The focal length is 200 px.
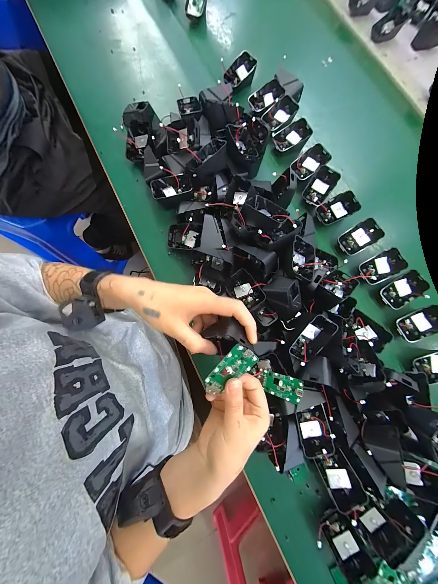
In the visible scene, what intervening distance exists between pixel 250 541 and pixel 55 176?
1.583 m

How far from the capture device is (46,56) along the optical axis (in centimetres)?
55.1

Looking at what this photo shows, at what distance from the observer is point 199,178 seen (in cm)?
35.7

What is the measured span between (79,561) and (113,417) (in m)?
0.104

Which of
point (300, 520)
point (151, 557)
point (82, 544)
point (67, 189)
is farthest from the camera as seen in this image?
point (67, 189)

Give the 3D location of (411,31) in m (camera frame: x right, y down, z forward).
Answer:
(0.482, -0.653, 0.500)

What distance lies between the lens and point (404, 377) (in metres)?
0.271

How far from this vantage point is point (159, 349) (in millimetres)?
403

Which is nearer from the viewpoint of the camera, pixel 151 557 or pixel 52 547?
pixel 52 547

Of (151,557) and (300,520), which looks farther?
(300,520)

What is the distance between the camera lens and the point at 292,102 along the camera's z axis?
1.335ft

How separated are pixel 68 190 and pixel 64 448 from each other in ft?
1.740

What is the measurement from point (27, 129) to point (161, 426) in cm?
65.6

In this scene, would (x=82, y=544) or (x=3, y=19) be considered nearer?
(x=82, y=544)

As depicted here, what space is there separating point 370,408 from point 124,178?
0.583 meters

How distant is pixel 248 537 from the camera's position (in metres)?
0.943

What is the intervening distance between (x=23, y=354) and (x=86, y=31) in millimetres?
754

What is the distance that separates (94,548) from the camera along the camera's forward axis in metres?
0.175

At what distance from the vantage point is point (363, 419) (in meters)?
0.299

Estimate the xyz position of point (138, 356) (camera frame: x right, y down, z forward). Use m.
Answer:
(-0.140, 0.113, 0.349)

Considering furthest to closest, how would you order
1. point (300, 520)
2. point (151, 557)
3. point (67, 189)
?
point (67, 189), point (300, 520), point (151, 557)

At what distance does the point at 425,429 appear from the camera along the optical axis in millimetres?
254

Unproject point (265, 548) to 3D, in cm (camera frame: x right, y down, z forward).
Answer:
(20.7, 113.1, 88.1)
